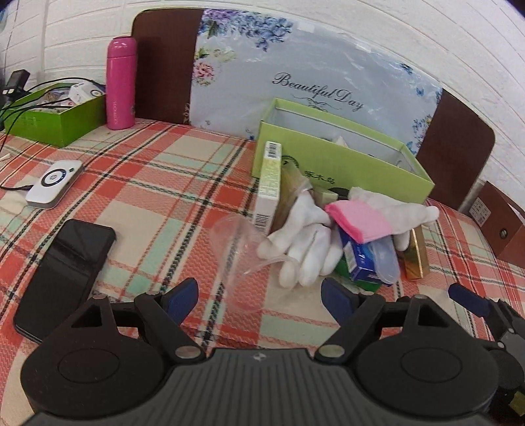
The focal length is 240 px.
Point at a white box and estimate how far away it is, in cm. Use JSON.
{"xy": [266, 200], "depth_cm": 23.0}
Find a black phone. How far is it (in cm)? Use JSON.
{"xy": [61, 284], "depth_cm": 16.5}
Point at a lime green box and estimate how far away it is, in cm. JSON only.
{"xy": [378, 163], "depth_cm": 30.4}
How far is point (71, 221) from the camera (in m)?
0.22
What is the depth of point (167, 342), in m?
0.06
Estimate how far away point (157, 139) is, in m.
0.40
